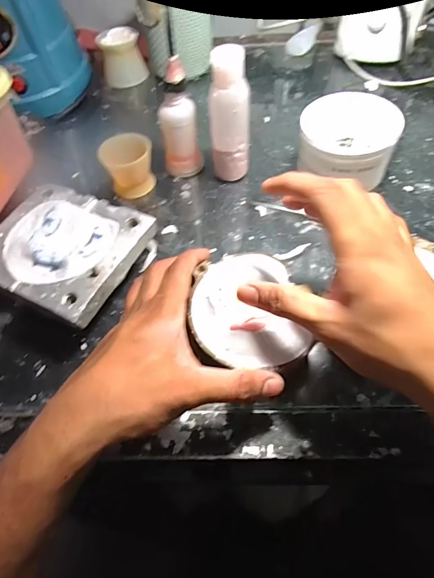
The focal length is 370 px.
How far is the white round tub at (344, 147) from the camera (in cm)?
38.3
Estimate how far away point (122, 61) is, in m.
0.499
